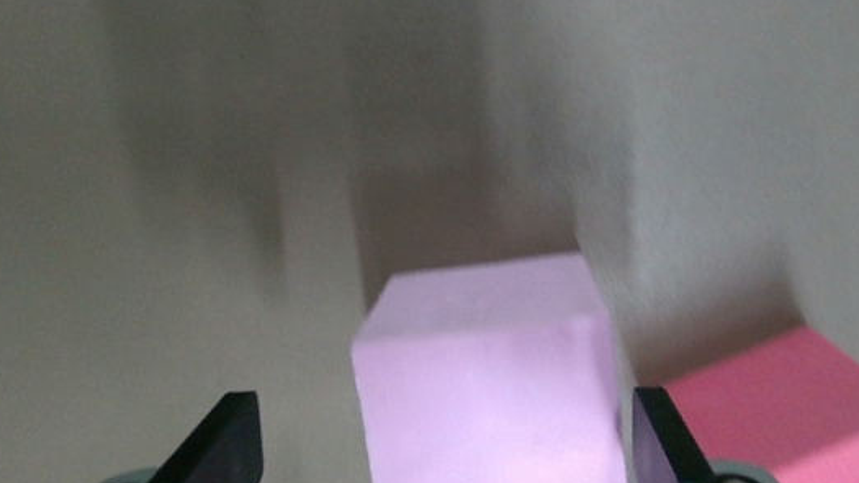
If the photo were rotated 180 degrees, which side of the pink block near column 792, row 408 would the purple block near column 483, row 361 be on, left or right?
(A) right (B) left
(A) right
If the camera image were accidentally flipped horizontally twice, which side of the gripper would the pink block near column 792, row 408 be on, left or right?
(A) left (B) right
(B) right
